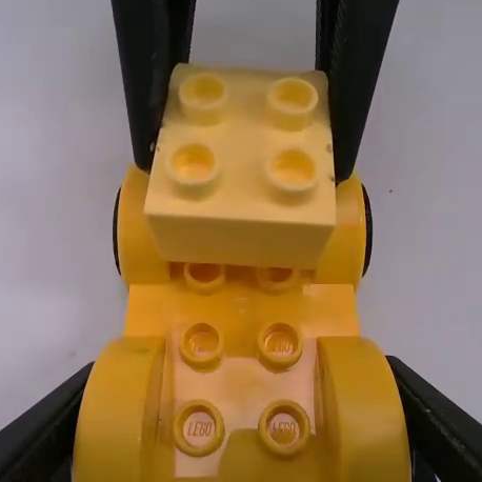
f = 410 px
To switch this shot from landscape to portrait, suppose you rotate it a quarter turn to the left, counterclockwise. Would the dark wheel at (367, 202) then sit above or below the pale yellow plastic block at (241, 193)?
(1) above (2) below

1

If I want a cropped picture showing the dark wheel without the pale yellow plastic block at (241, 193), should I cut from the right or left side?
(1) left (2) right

1

